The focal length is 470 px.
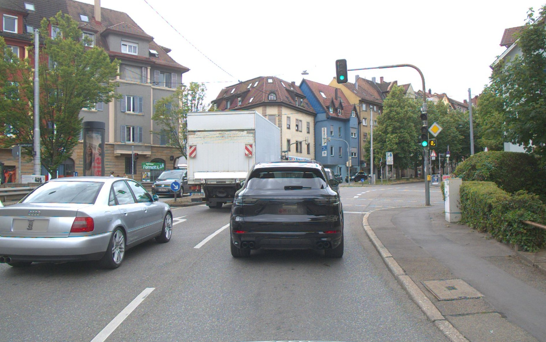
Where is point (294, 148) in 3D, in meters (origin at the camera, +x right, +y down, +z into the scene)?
(3.26, -3.34, 71.36)

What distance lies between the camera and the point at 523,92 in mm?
15258

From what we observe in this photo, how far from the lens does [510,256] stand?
7.37 metres

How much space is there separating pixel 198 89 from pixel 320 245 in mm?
44115

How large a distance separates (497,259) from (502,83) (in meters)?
9.63

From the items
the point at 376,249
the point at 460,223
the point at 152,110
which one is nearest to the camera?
the point at 376,249

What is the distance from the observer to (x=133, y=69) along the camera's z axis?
53.0 meters

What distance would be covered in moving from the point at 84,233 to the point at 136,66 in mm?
49775

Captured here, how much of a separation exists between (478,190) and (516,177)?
22.6ft

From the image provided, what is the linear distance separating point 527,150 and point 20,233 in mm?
14639

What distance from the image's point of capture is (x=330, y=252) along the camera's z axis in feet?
25.9

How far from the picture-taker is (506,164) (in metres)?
14.7

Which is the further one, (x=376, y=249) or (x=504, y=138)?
(x=504, y=138)

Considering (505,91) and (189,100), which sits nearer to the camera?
(505,91)

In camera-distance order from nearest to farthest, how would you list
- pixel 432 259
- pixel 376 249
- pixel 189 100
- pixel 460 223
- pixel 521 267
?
1. pixel 521 267
2. pixel 432 259
3. pixel 376 249
4. pixel 460 223
5. pixel 189 100

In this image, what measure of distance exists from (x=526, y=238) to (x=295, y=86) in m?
73.2

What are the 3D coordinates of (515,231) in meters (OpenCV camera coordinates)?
(3.99, 0.94, 7.64)

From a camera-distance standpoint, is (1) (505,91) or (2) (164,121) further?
(2) (164,121)

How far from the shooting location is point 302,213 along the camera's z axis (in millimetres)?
7306

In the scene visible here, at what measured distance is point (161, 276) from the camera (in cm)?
686

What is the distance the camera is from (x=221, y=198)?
56.3 feet

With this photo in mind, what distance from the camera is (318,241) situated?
7.31 meters

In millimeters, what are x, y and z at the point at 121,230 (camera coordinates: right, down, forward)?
(-2418, 898, 7451)
